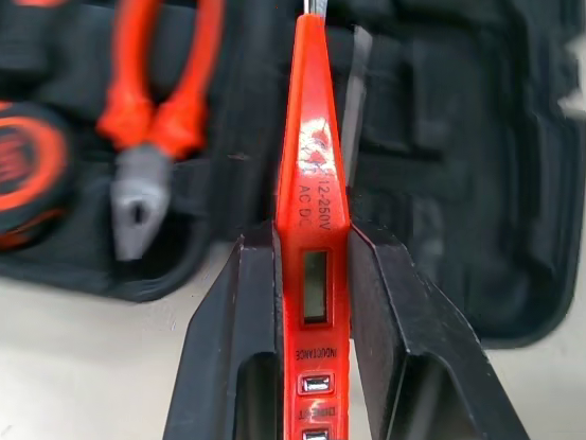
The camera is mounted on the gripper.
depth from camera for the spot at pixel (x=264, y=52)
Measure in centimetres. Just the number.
17.7
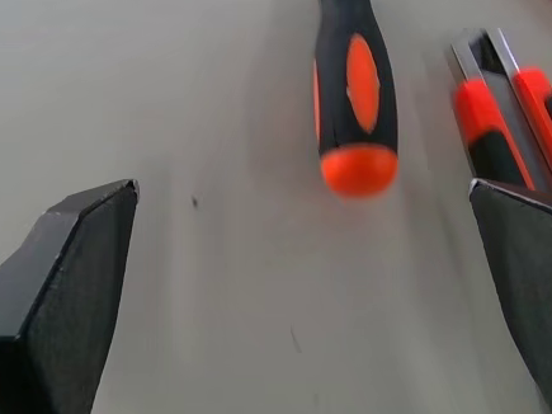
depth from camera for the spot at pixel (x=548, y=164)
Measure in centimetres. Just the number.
13.7
